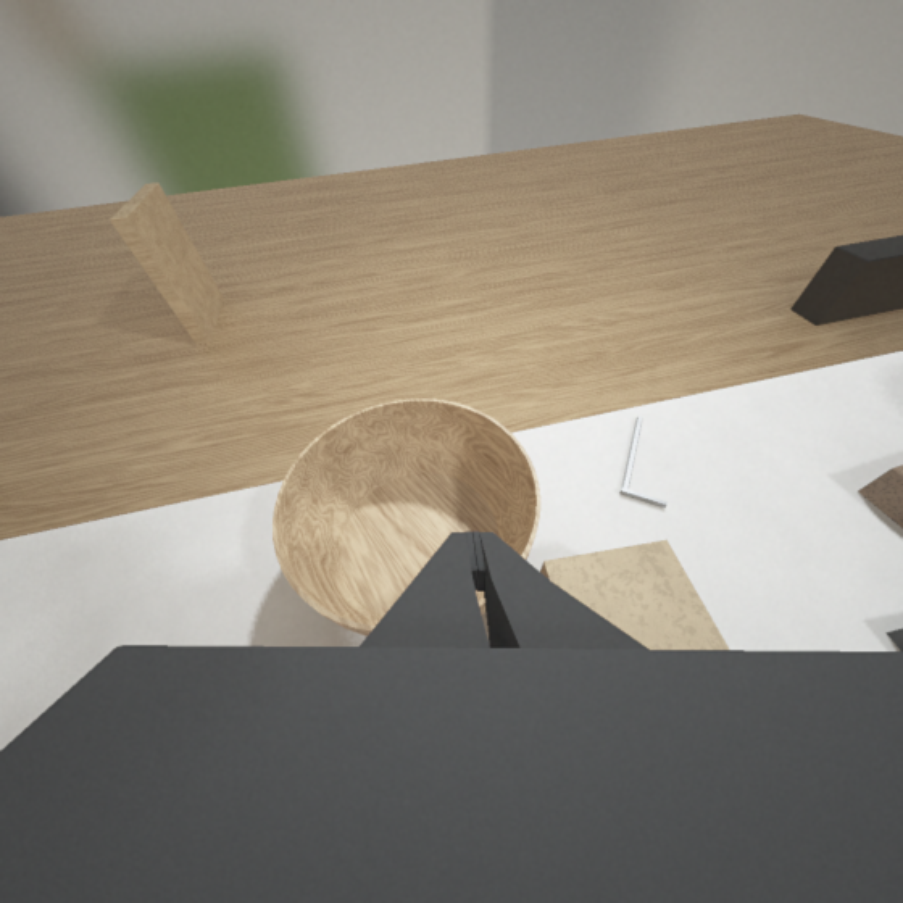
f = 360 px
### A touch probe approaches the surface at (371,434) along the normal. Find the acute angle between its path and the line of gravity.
82 degrees

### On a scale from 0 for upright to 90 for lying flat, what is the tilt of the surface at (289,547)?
4 degrees

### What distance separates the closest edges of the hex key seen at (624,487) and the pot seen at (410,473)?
0.084 m

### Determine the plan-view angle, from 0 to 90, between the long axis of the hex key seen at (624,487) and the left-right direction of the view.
65 degrees

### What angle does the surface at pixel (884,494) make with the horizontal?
90 degrees

